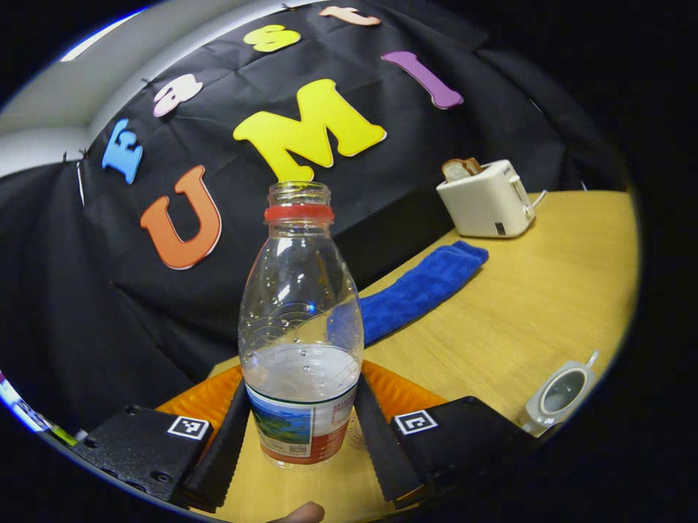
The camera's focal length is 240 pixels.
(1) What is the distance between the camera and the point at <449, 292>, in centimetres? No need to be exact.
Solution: 38 centimetres
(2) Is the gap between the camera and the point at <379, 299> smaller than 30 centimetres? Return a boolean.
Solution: false
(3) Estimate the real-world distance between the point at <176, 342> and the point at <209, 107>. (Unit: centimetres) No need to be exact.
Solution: 88 centimetres
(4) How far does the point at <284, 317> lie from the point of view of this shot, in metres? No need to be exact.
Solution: 0.09 metres
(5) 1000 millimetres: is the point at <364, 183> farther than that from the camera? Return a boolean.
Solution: false
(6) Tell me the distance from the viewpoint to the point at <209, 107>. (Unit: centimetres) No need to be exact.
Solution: 46 centimetres
